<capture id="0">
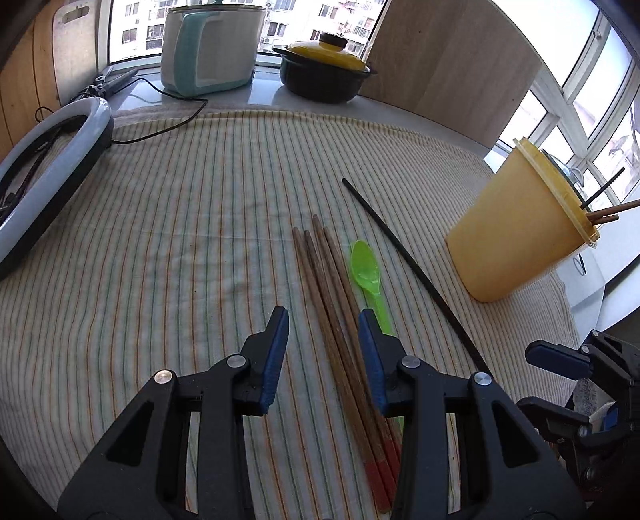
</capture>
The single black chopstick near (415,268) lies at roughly 8.2 inches from the camera.
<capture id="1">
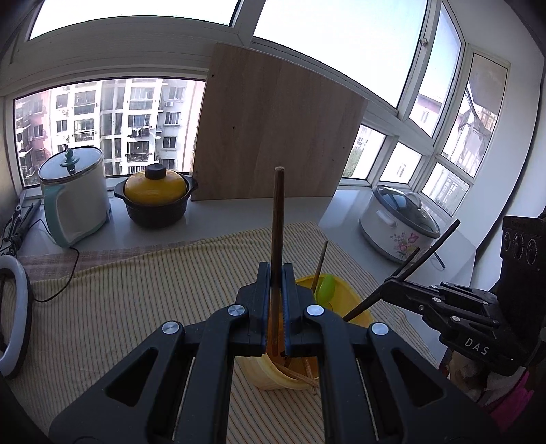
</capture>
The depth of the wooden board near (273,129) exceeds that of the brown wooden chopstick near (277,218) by 17.1 inches.
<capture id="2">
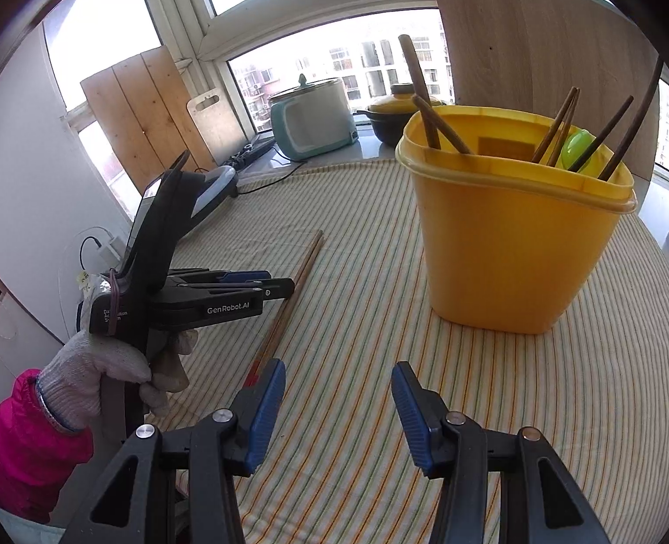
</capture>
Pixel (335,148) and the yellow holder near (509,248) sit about 19.5 inches from each other.
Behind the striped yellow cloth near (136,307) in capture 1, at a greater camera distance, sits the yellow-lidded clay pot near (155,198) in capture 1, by 4.6 inches.
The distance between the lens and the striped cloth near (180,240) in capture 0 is 6.2 inches.
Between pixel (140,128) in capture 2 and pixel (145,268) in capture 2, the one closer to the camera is pixel (145,268) in capture 2.
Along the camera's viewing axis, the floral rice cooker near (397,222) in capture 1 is 19.9 inches out.
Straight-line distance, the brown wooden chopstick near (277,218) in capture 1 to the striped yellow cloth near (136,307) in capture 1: 12.2 inches.
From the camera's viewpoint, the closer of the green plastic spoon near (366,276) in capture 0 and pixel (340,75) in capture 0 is the green plastic spoon near (366,276) in capture 0.
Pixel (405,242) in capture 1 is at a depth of 20.1 inches.
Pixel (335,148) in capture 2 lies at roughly 21.1 inches from the camera.
